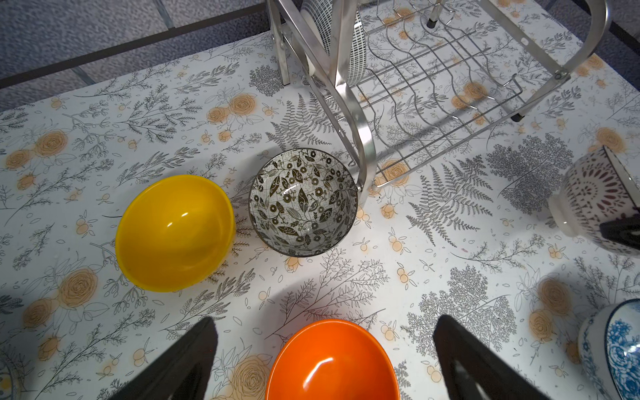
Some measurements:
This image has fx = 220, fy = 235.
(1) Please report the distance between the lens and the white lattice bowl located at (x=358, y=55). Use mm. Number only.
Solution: 245
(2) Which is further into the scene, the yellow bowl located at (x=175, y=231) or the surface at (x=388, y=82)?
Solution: surface at (x=388, y=82)
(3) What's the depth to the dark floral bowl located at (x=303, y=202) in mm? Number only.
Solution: 293
